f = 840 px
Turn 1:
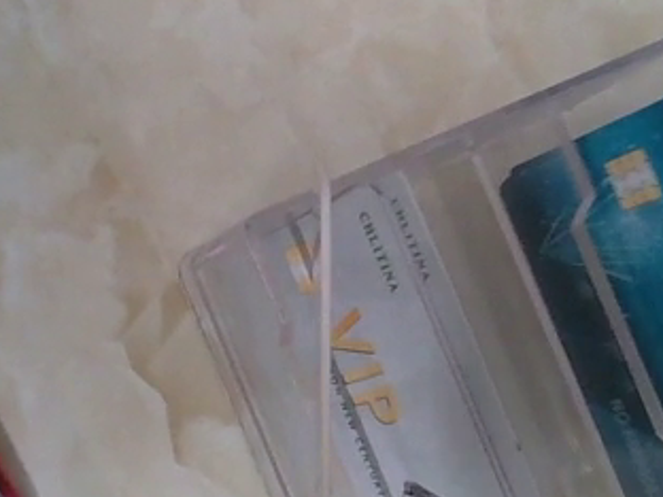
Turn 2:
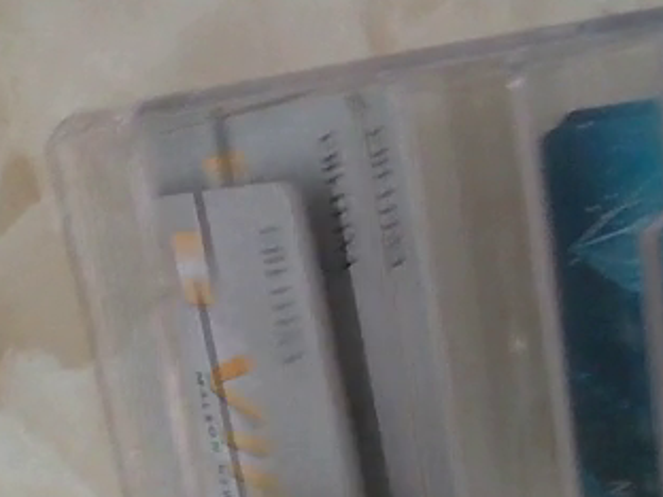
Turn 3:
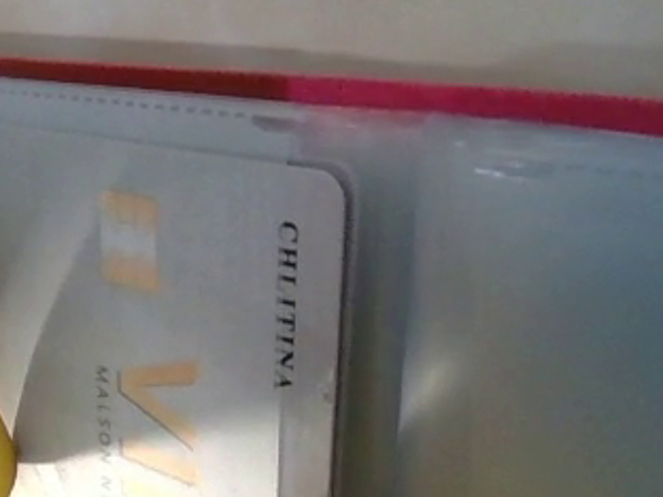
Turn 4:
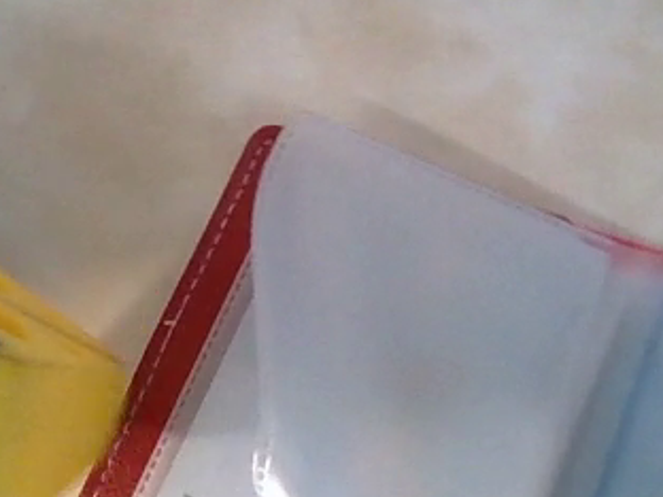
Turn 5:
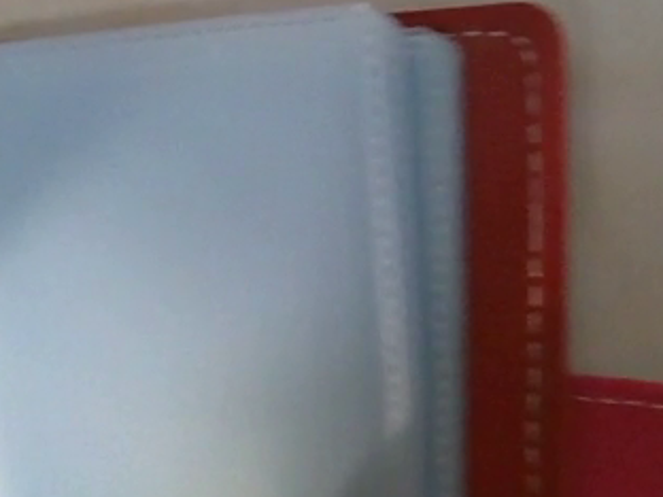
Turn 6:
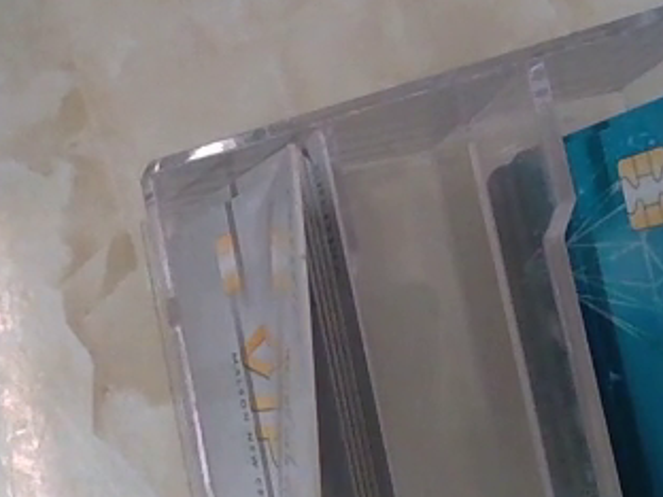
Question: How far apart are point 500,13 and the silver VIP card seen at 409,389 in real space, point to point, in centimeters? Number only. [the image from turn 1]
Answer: 11.2

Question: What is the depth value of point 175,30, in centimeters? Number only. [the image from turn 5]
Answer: 9.4

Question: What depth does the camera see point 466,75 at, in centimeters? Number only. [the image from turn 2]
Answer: 15.2

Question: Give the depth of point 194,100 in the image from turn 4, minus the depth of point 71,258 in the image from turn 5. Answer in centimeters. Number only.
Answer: 6.4

